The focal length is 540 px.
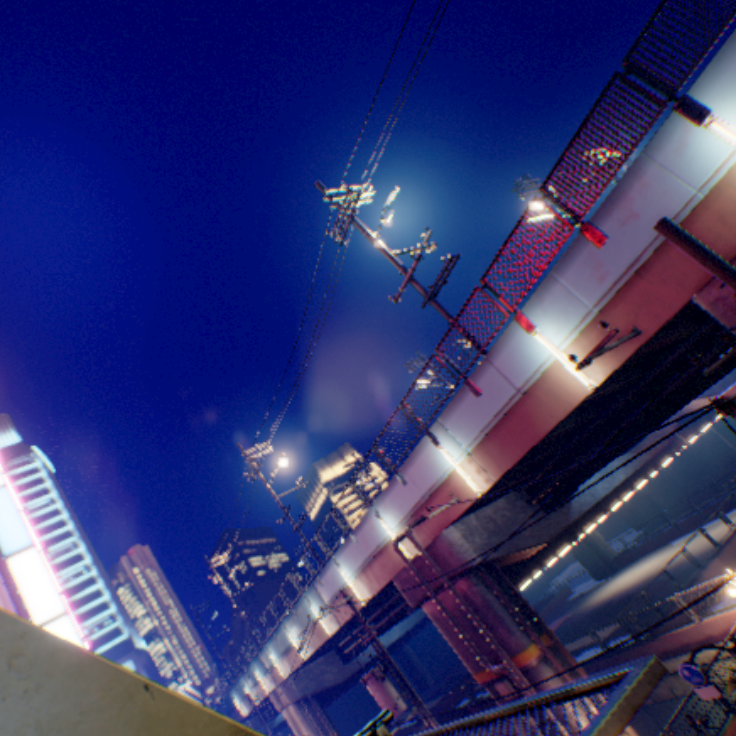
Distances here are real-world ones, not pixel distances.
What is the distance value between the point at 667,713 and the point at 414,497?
1641cm

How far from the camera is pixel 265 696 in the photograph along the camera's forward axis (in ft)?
123

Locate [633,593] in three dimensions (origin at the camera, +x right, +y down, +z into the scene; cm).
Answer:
(1785, 1553, 3739)

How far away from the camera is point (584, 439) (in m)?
17.5

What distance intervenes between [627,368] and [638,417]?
5.23 feet

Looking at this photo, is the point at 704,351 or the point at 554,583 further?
the point at 554,583

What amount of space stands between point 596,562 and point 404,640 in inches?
847

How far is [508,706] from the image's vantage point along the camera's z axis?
266cm

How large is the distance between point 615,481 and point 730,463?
37.1 m

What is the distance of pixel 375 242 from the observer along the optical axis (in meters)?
17.7

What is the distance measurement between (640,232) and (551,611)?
4904 cm

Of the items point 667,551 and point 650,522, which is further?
point 650,522

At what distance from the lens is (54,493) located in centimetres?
7241

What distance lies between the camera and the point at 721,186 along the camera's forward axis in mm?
10617

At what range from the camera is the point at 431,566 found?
57.3 feet

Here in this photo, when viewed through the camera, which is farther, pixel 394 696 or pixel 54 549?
pixel 54 549

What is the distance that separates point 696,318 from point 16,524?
2610cm

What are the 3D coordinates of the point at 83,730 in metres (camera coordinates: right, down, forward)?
(-0.66, 0.84, 1.09)

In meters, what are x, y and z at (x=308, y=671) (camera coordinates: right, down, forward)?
(-3.91, 19.73, 32.72)

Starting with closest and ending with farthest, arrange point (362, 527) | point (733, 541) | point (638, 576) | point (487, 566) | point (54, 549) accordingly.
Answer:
point (487, 566) → point (362, 527) → point (733, 541) → point (638, 576) → point (54, 549)

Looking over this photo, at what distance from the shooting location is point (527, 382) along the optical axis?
47.1 ft

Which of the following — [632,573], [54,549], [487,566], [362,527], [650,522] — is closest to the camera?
[487,566]

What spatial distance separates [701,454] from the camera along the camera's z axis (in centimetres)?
5259
